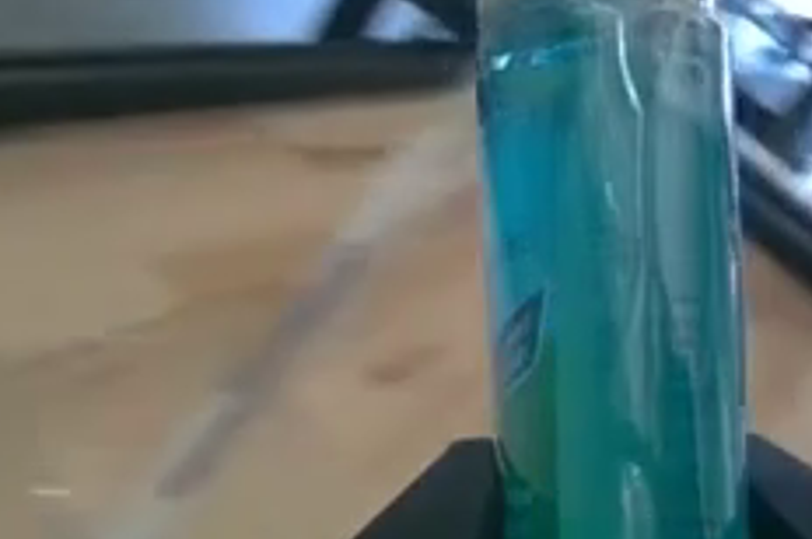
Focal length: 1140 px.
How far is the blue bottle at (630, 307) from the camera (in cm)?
9.8
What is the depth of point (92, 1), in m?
2.422
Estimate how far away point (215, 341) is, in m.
0.362
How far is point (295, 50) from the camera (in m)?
0.536
